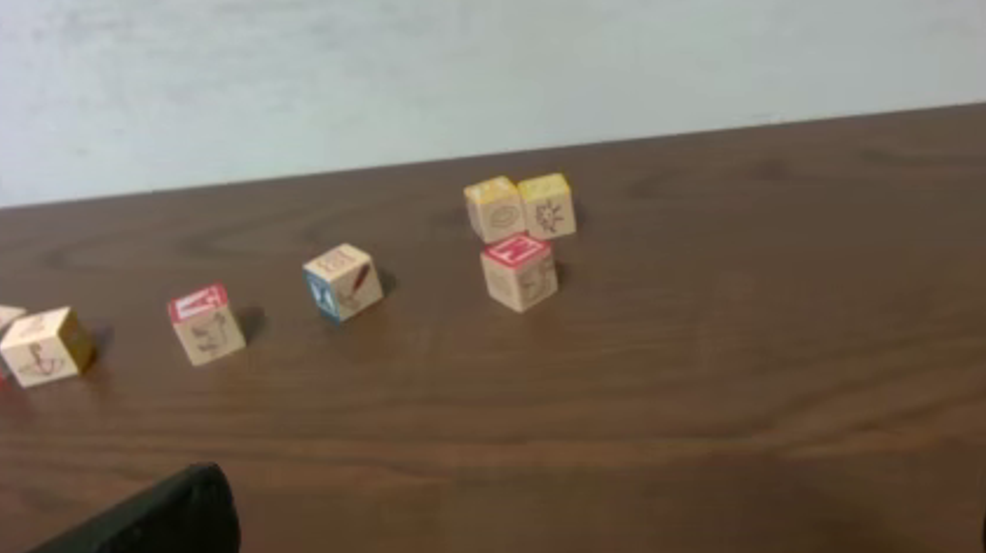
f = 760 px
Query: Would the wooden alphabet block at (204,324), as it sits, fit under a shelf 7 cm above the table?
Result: Yes
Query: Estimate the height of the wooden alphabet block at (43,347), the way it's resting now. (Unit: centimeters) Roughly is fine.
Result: 3
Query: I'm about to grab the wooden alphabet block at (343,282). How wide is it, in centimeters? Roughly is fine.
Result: 4
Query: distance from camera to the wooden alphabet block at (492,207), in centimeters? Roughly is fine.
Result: 48
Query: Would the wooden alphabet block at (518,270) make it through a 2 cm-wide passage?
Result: No
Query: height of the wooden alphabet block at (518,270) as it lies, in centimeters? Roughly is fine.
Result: 3
